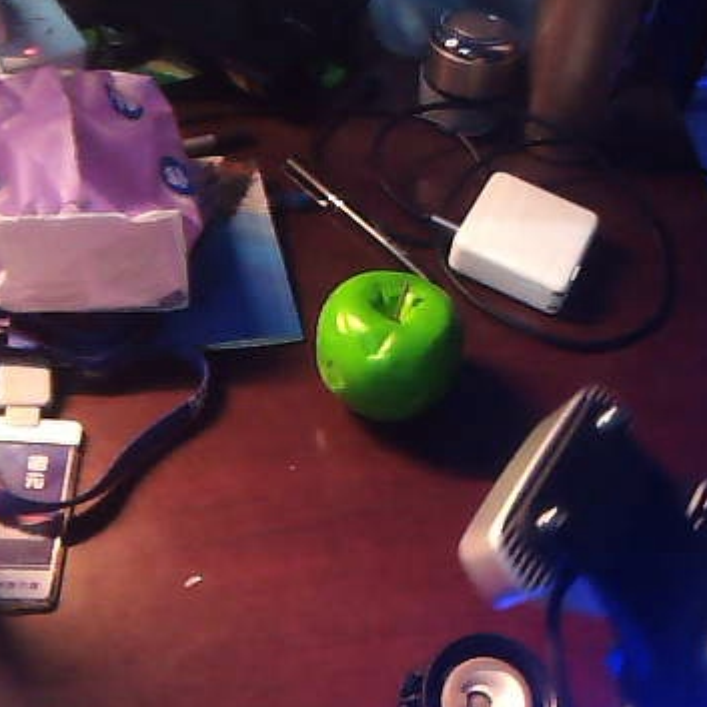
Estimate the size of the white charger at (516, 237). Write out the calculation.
Actual size ≈ 7.8 cm
Opposite edges: (468, 215), (579, 266)
Size in pixels = √((579 - 468)² + (266 - 215)²) = 122 px
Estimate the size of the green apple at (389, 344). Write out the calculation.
Actual size ≈ 8.0 cm
Opposite edges: (389, 271), (389, 419)
Size in pixels = 419 - 271 = 148 px
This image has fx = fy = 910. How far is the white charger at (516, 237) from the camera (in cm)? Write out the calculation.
Distance = focal length × actual size / size in pixels = 910 × 7.8 / 122 = 58.2 cm
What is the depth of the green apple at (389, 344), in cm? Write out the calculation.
Distance = focal length × actual size / size in pixels = 910 × 8.0 / 148 = 49.2 cm
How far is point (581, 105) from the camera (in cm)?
63.5
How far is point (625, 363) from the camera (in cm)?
57.6
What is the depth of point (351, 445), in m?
0.508
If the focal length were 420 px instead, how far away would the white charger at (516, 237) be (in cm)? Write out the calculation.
Distance = focal length × actual size / size in pixels = 420 × 7.8 / 122 = 26.9 cm
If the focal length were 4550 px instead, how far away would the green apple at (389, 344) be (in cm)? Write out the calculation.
Distance = focal length × actual size / size in pixels = 4550 × 8.0 / 148 = 245.9 cm
